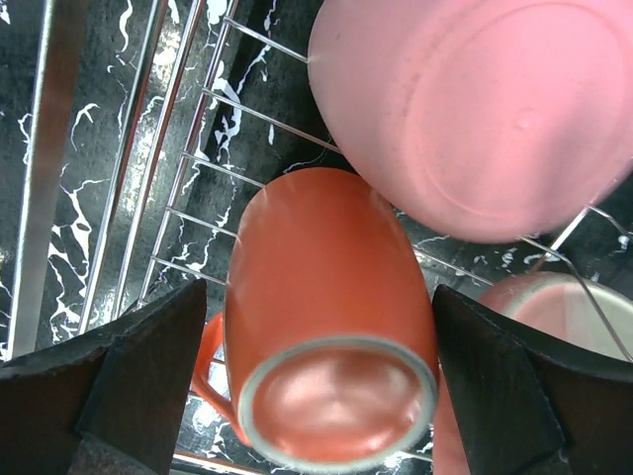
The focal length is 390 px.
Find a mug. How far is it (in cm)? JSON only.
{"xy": [326, 324], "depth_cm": 10.3}
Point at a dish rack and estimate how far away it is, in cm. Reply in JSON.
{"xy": [156, 15], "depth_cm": 17.2}
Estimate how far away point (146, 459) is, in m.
0.10
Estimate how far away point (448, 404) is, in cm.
14.2
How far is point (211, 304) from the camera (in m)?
0.25
